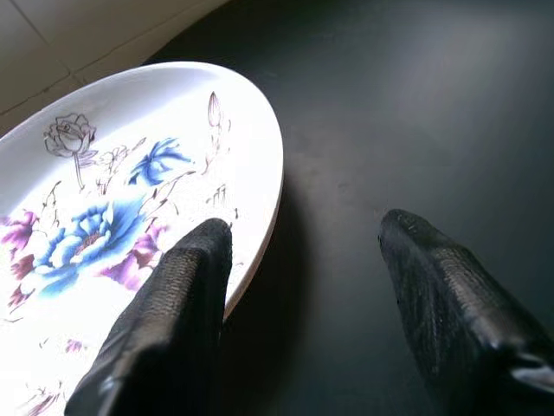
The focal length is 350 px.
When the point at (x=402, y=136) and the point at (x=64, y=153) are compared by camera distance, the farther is the point at (x=64, y=153).
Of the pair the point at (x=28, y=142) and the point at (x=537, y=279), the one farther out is the point at (x=28, y=142).
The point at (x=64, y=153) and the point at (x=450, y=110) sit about 226 millimeters from each other.
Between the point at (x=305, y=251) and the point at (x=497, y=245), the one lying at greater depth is the point at (x=305, y=251).
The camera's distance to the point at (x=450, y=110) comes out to 173 millimeters.
